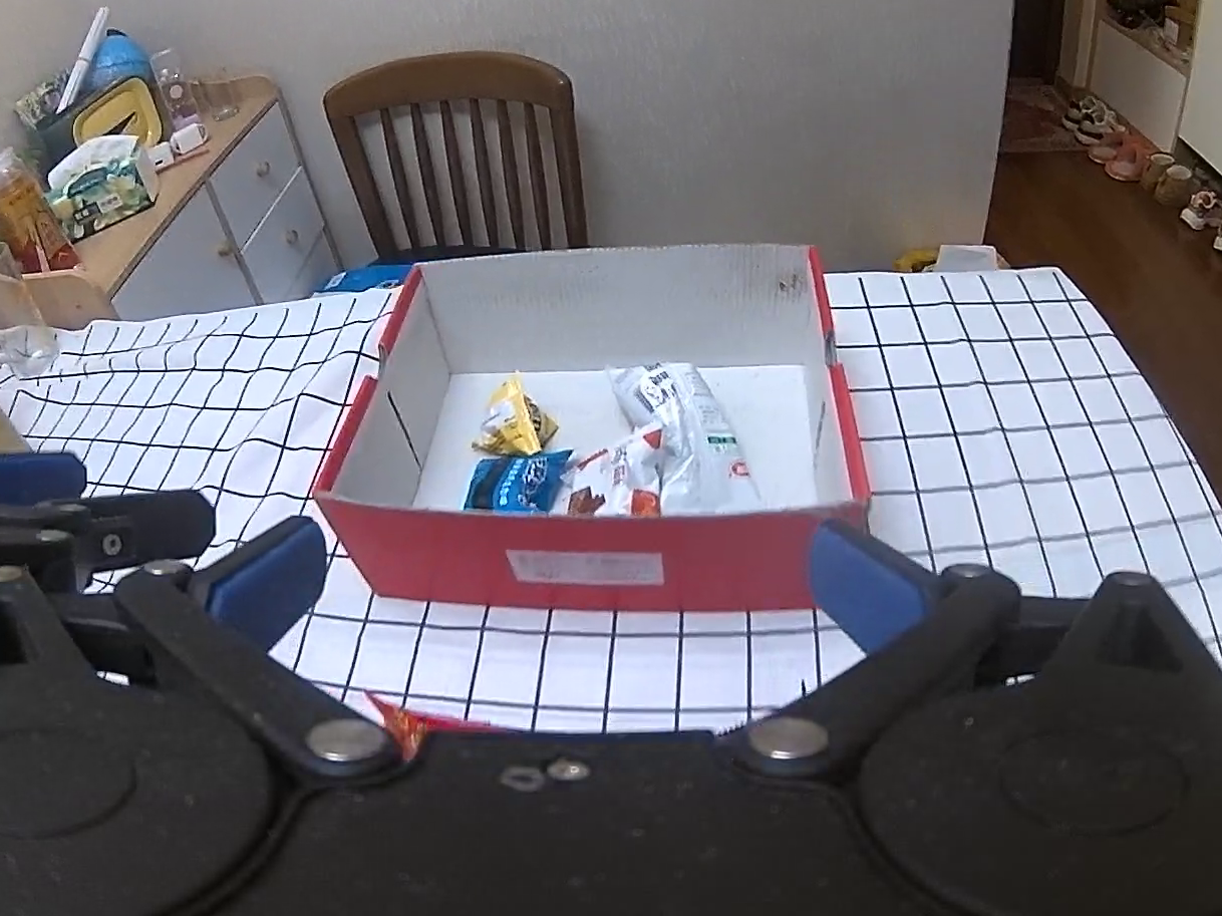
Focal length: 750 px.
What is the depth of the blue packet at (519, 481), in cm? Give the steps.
Real span ≈ 5.7 cm
Edge pixels: (472, 481), (561, 481)
Span in pixels = 561 - 472 = 89 px
Depth = focal length × real span / span in pixels = 750 × 5.7 / 89 = 48.0 cm
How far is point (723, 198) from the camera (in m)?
1.307
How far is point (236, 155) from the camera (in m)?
1.045
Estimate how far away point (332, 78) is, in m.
1.180
